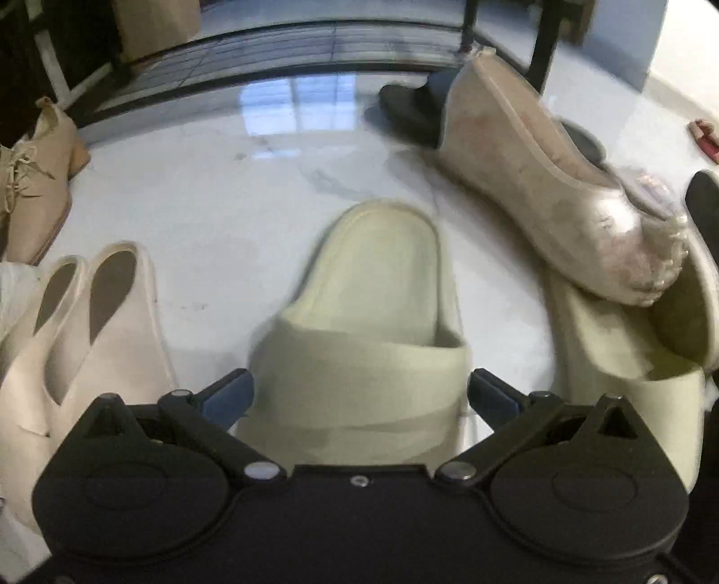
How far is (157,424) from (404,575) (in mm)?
74

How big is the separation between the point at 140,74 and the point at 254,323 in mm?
795

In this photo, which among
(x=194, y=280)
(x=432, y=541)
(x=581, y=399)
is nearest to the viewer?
(x=432, y=541)

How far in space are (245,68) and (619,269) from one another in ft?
2.038

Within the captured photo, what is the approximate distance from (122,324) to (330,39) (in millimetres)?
680

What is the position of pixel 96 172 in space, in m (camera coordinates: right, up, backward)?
(-0.364, 0.165, -0.333)

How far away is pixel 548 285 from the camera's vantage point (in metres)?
0.234

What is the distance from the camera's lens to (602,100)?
49.0 cm

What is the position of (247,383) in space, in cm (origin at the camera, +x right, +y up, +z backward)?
(-4.2, -3.5, -11.8)

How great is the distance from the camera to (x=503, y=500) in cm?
4.4

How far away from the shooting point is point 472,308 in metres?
0.225

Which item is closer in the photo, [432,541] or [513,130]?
[432,541]

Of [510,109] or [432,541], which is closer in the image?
[432,541]

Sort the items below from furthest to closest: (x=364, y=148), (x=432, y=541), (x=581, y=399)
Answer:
(x=364, y=148) → (x=581, y=399) → (x=432, y=541)

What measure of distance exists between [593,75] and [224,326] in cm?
105.8

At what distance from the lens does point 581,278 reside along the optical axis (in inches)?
7.91

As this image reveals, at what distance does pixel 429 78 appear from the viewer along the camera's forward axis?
12.24 inches

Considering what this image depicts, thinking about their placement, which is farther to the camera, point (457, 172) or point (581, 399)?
point (457, 172)

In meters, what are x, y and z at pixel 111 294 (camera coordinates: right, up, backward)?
(-0.207, -0.003, -0.223)

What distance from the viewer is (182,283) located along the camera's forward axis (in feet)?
0.773

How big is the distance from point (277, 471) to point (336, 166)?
294 millimetres

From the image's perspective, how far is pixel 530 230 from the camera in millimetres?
224

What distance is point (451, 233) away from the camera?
0.261 meters
